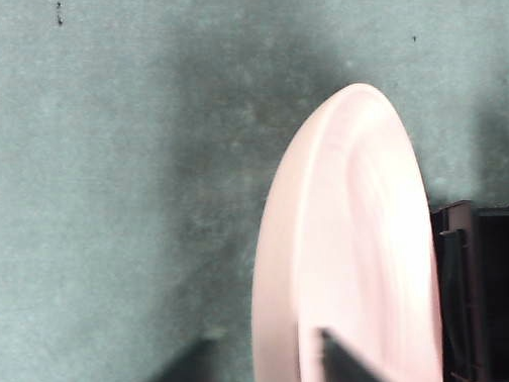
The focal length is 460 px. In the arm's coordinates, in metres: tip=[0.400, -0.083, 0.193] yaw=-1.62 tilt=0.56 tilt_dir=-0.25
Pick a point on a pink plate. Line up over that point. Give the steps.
Pink plate: at (346, 258)
Spot straight below the gripper: (269, 342)
Offset right in the picture ≈ 0.046 m
Offset up in the picture ≈ 0.035 m
Picture right, in the arm's axes = (cos(yaw), sin(yaw)) = (cos(-1.62), sin(-1.62)) = (-0.049, -0.999)
Picture up, in the arm's axes = (-sin(yaw), cos(yaw)) = (0.999, -0.049)
Move = offset right * picture right + offset up * picture up = 0.046 * (-0.049, -0.999) + 0.035 * (0.999, -0.049) = (0.033, -0.048) m
New position = tip + move = (0.400, -0.083) + (0.033, -0.048) = (0.433, -0.131) m
Length of the move = sqrt(0.033^2 + (-0.048)^2) = 0.058 m
Already lined up (within 0.02 m)? 0.058 >= 0.02, so no
